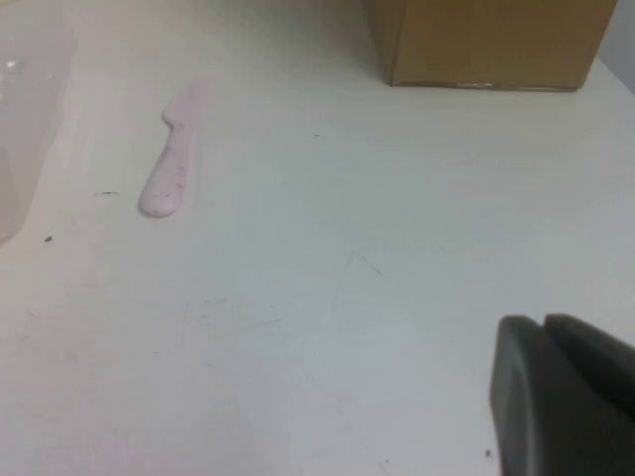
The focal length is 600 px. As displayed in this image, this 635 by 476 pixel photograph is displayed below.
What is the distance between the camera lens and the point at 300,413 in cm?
24.6

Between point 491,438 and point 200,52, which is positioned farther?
point 200,52

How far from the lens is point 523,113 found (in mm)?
442

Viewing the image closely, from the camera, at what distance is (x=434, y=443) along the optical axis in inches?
9.38

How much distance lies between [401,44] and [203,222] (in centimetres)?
21.4

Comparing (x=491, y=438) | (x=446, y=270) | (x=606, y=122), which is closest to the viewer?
(x=491, y=438)

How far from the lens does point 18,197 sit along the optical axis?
1.104 feet

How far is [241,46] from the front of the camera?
0.505m

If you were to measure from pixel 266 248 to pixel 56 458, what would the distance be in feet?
0.463

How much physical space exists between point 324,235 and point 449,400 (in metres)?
0.116

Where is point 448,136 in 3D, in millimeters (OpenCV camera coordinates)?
(96, -75, 415)

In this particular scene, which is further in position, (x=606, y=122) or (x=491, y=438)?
(x=606, y=122)

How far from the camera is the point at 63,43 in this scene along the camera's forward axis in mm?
487

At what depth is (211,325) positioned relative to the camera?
10.96 inches

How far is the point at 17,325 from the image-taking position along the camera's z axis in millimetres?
273

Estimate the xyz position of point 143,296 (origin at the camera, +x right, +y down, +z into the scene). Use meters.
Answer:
(-0.080, 0.025, 0.290)

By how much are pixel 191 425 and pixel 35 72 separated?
32.6 centimetres

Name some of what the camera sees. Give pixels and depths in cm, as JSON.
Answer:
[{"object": "pink knife", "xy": [176, 149], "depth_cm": 38.5}, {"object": "cardboard box", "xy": [496, 40], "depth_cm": 43.9}]
